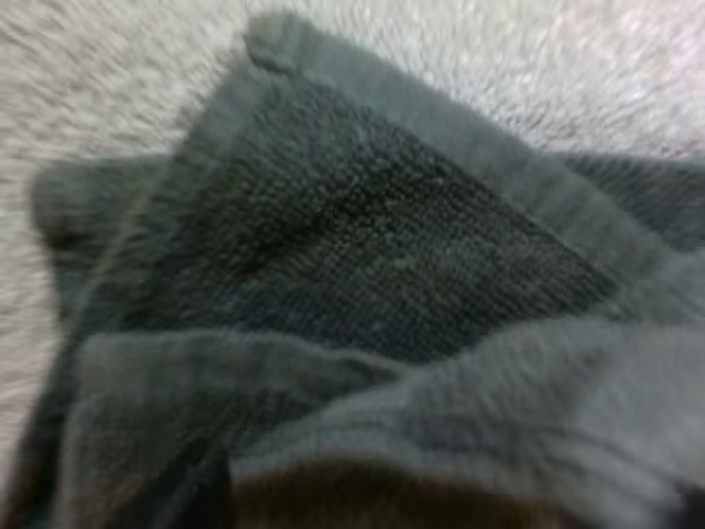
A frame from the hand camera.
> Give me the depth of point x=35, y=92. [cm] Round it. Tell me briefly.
In camera coordinates, point x=35, y=92 has a depth of 12 centimeters.
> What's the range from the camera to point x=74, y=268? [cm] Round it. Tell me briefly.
The z-distance from the camera to point x=74, y=268 is 11 centimeters.
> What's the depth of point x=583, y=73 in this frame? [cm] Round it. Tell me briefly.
The estimated depth of point x=583, y=73 from the camera is 12 centimeters.
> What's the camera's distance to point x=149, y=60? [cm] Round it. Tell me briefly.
The distance from the camera to point x=149, y=60 is 12 centimeters.
